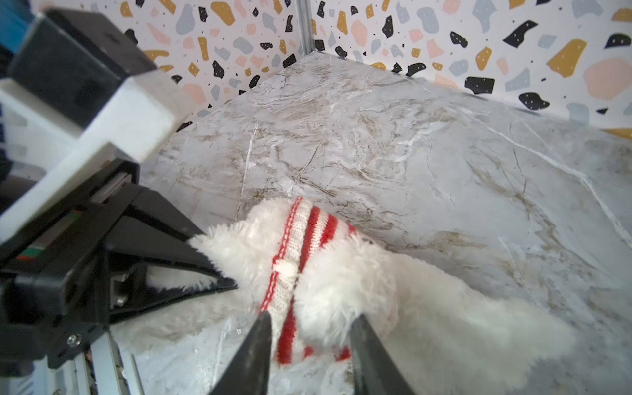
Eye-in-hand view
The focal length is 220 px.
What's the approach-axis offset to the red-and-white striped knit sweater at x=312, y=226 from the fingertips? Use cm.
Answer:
5.4 centimetres.
